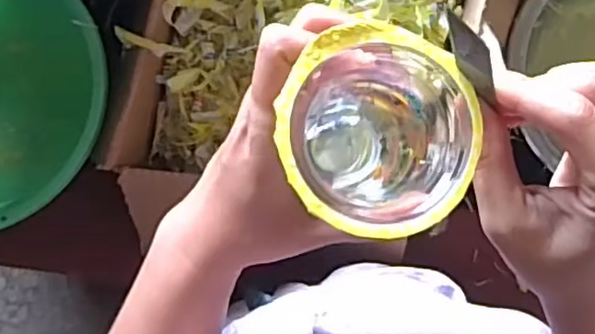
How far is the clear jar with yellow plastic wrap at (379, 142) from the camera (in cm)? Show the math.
Edges: (376, 19), (376, 240)
True size ~ 9.5 cm
Apparent size = 240 - 19 = 221 px
Focal length ~ 650 px
Distance from the camera = focal length * true size / apparent size = 650 * 9.5 / 221 = 27.9 cm
